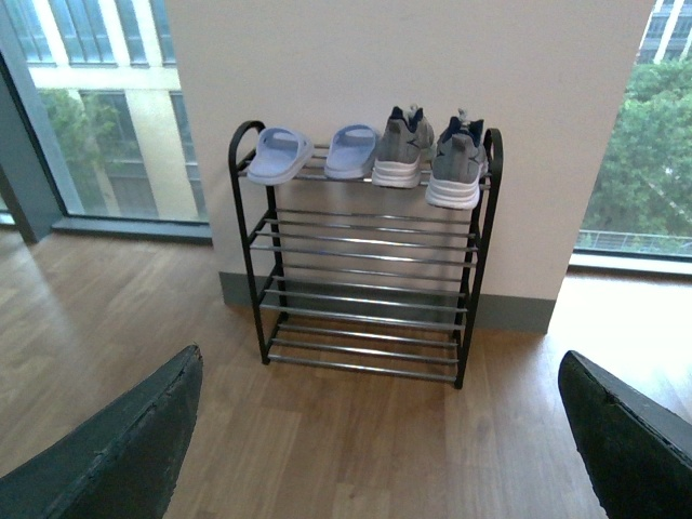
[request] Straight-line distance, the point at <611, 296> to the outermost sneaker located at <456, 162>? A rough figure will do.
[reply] 3 ft
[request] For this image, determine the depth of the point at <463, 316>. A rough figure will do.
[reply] 4 ft
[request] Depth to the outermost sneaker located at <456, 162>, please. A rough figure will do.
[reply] 2 ft
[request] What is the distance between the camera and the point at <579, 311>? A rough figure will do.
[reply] 4 ft
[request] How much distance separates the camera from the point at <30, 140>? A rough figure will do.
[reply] 5 ft
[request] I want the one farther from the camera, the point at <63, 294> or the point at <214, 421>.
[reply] The point at <63, 294>
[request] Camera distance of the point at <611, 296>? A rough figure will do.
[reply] 4 ft
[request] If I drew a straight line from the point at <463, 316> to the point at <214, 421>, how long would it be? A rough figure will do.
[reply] 2 ft
